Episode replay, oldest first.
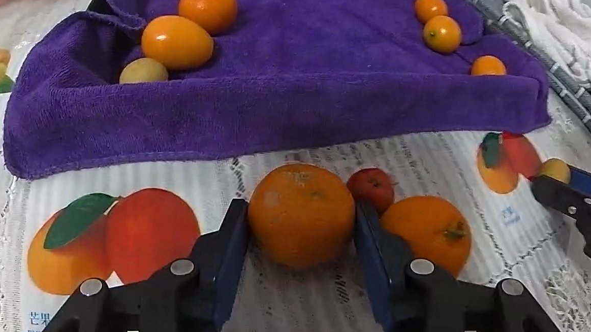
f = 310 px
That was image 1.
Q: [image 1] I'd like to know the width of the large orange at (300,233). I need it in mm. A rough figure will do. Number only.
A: 36
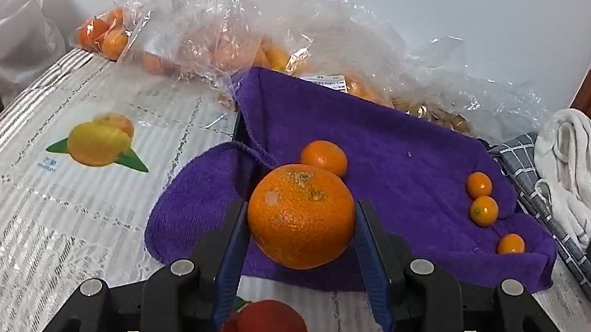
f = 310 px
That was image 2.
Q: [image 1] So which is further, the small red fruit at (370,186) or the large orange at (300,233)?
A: small red fruit
